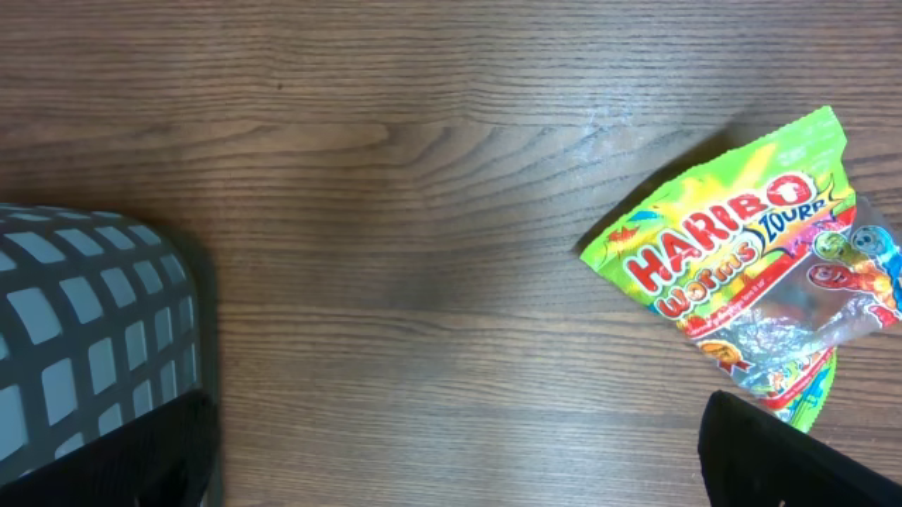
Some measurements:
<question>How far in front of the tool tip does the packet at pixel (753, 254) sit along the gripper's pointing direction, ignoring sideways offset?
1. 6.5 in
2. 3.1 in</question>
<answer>1</answer>
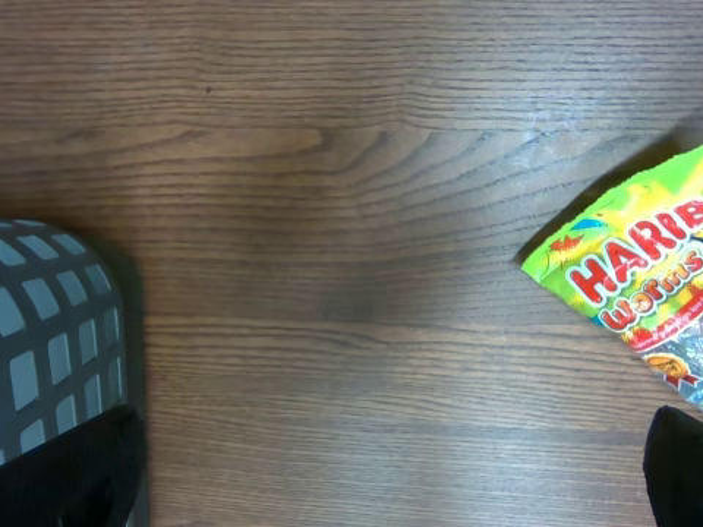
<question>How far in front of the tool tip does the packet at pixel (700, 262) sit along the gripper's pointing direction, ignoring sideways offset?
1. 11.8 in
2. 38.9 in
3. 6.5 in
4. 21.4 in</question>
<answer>3</answer>
